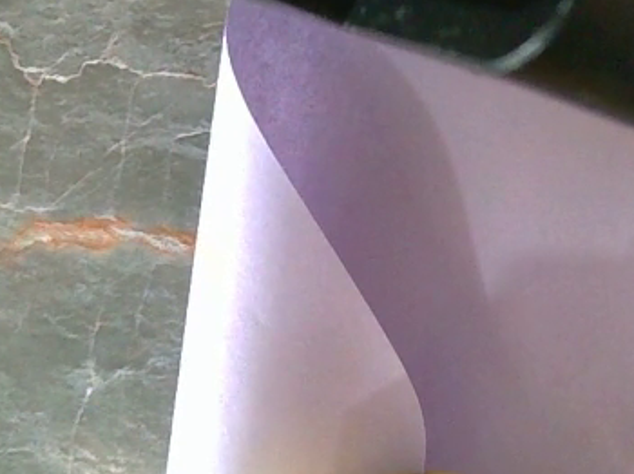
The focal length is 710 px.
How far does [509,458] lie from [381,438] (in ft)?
0.056

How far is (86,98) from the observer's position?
0.441 feet

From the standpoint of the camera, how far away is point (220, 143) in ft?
0.364

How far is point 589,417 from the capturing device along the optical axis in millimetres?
89

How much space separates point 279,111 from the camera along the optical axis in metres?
0.108

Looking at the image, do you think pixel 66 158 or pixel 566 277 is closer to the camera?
pixel 566 277

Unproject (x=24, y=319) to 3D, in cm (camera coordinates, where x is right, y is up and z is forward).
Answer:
(-5.0, -1.4, 13.2)

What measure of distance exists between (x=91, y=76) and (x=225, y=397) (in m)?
0.067

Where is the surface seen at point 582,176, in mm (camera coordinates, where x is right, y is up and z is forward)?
(36, 8, 91)

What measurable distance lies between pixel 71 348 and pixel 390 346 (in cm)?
6.1

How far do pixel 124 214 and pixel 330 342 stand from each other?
0.050m

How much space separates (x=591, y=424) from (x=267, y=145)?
6.1cm

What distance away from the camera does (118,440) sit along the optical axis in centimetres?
12.3

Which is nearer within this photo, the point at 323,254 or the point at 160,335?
the point at 323,254

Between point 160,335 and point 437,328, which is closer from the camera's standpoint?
point 437,328

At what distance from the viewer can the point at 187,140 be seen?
0.127 metres

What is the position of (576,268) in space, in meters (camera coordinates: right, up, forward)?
(0.034, -0.004, 0.089)

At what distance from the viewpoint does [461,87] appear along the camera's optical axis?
10.0cm

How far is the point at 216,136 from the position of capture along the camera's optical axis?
112 millimetres

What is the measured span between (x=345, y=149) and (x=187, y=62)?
0.041 metres

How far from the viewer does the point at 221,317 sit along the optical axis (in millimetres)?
104
